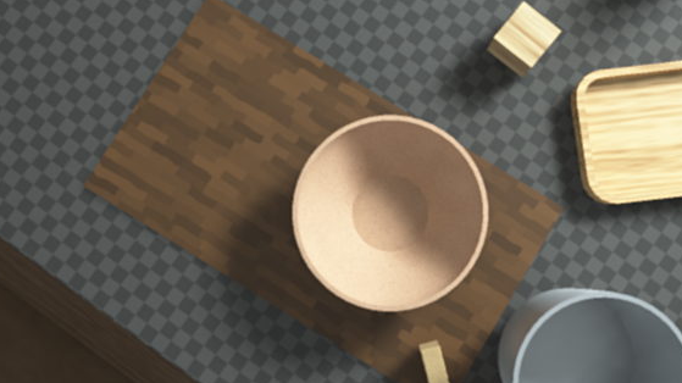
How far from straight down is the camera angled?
5°.
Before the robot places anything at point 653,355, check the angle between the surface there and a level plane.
86°.
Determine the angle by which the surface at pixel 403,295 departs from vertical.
30°.
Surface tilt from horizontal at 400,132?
57°.
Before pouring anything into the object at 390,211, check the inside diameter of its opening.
15.8 centimetres.
